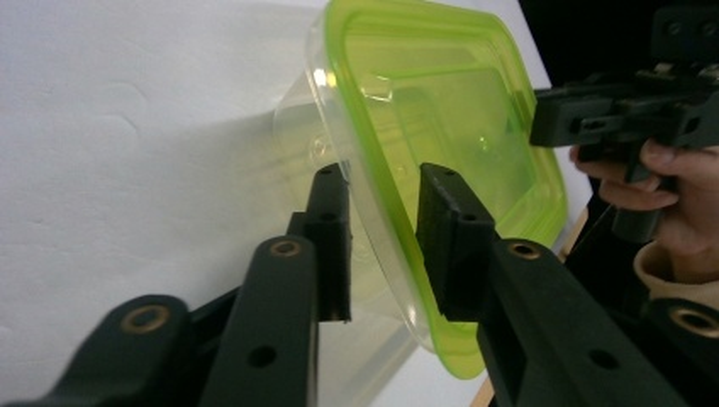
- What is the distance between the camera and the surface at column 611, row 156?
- Estimated at 21.5 cm.
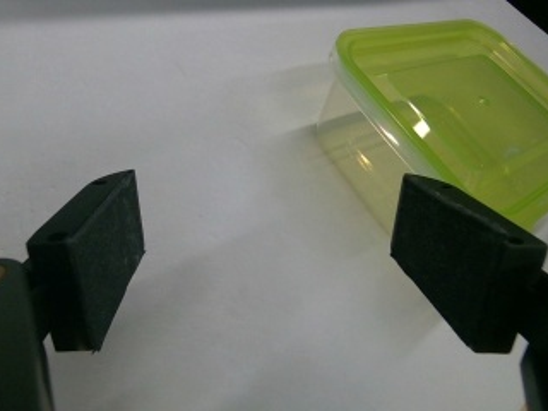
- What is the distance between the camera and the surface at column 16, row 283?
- Estimated at 6.2 cm.
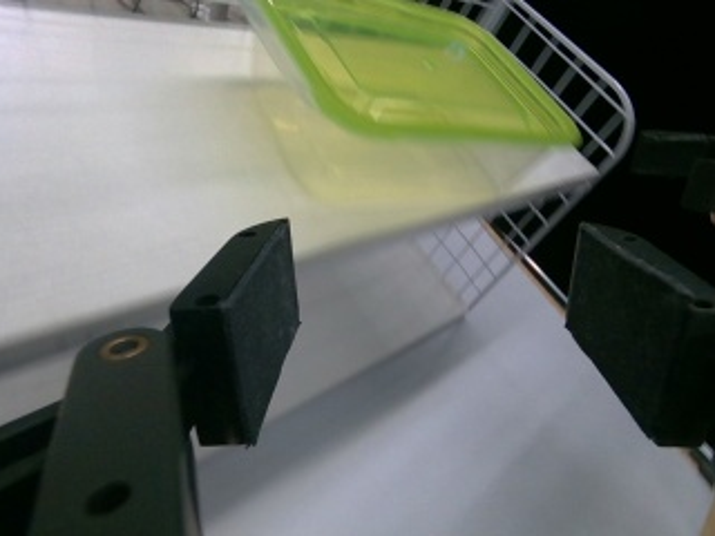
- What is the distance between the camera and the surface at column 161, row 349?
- Estimated at 7.4 cm.
